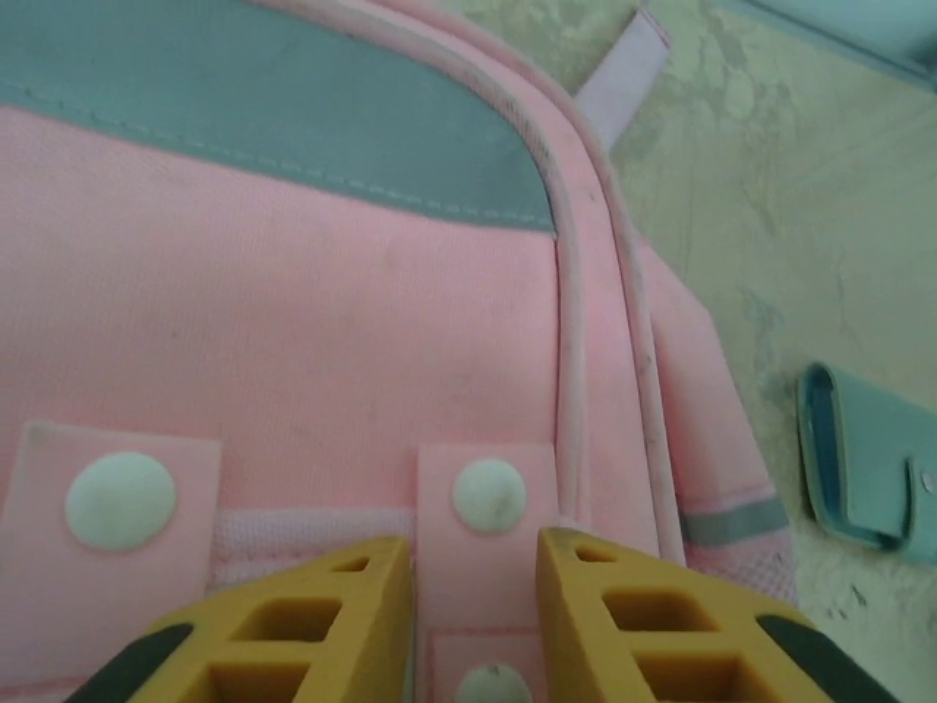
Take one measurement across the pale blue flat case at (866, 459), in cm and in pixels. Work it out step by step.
Actual size ~ 7.5 cm
Endpoints: (866, 382), (866, 547)
Size in the image = 547 - 382 = 165 px
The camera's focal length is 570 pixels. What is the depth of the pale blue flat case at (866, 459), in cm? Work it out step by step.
Depth = focal length * actual size / size in the image = 570 * 7.5 / 165 = 25.9 cm
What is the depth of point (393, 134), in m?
0.123
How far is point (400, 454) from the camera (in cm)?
10.1
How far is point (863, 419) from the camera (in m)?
0.258
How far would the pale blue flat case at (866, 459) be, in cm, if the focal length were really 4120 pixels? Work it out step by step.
Depth = focal length * actual size / size in the image = 4120 * 7.5 / 165 = 187.3 cm
